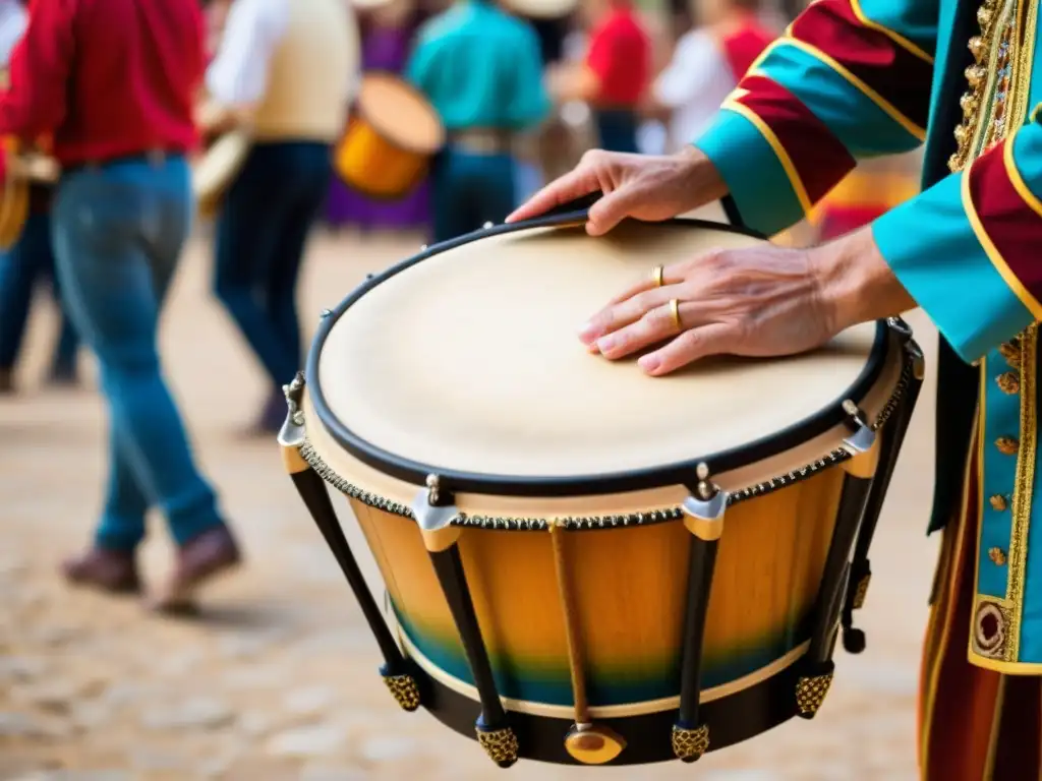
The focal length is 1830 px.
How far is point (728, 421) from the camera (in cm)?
137.8
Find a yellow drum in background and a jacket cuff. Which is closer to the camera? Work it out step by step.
Yellow drum in background: pixel (389, 138), depth: about 462.0 cm
Jacket cuff: pixel (951, 268), depth: about 137.3 cm
Depths: 137.3 < 462.0
Closer to the camera: jacket cuff
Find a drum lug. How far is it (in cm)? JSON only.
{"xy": [436, 516], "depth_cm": 135.3}
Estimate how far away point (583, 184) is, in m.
1.618
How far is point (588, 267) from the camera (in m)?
1.601
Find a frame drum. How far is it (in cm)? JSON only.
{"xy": [593, 500], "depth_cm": 133.2}
